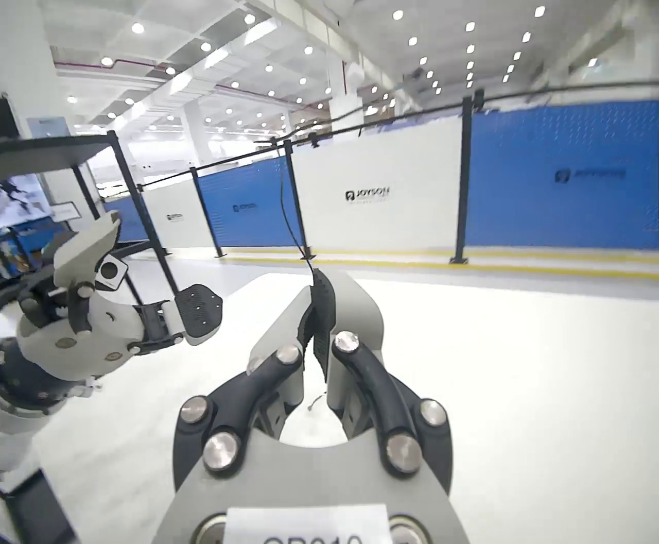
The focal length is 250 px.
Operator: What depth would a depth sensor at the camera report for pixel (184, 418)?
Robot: 0.07 metres from the camera.
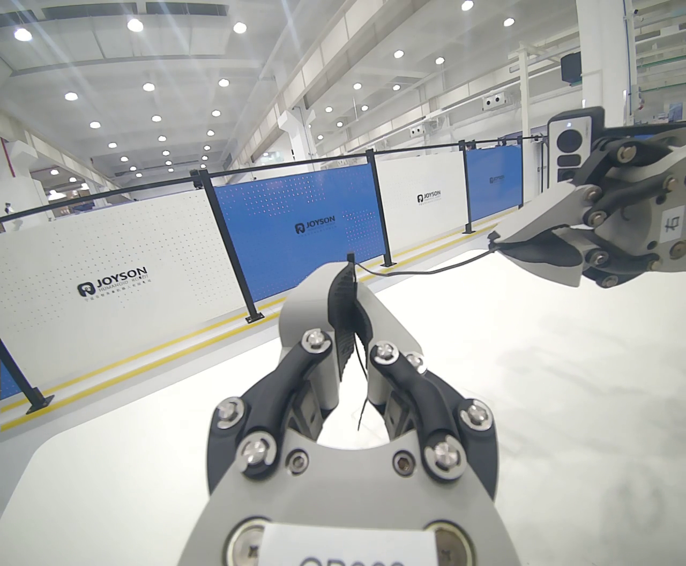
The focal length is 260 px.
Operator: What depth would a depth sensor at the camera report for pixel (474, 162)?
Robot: 3.24 metres from the camera.
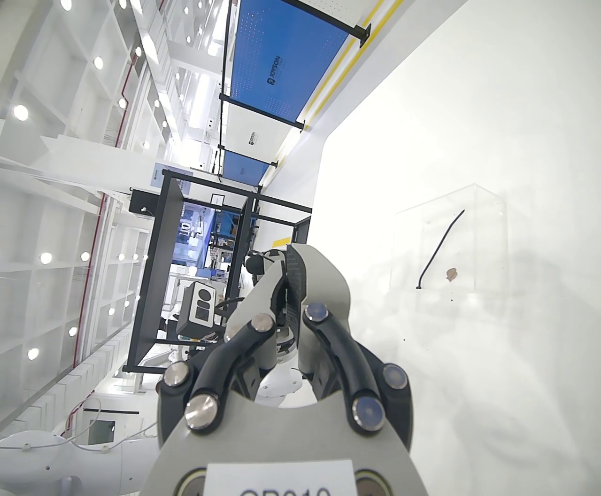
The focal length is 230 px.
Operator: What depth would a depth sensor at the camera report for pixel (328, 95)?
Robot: 2.26 metres from the camera.
